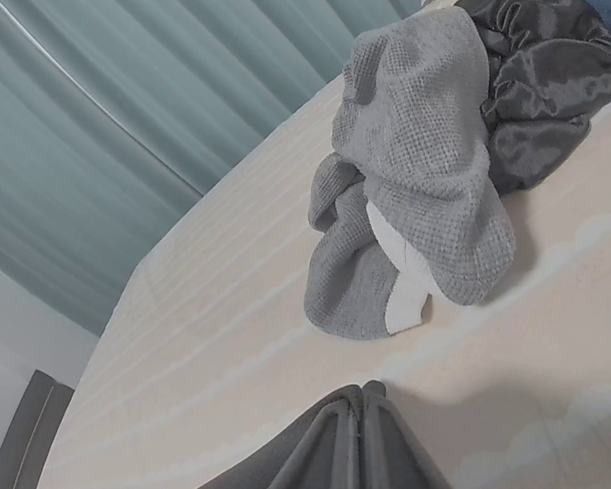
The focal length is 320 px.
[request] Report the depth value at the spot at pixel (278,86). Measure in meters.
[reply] The depth is 1.299 m.
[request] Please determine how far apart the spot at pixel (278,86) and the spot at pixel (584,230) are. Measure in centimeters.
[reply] It comes to 135.8 cm.
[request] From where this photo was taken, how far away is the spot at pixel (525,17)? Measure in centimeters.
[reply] Roughly 17.8 cm from the viewpoint.
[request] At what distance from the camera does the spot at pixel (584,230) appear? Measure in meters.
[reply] Its depth is about 0.143 m.
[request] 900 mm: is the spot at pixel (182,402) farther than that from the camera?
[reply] Nope
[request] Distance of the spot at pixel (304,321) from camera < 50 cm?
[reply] Yep
